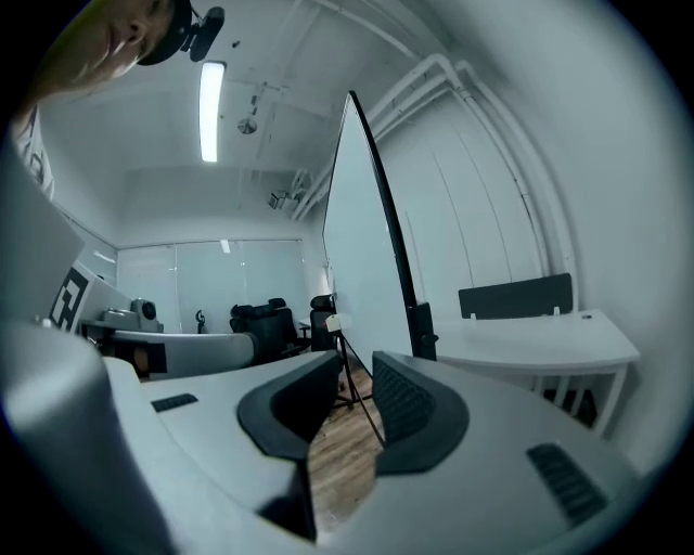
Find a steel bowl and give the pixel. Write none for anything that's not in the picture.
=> none
how far away is the spot at (x=484, y=218) from the camera in this shot
Report lengths in m.
=> 0.99 m
How far back from the lens is the spot at (x=265, y=285) in m?
=> 2.67 m
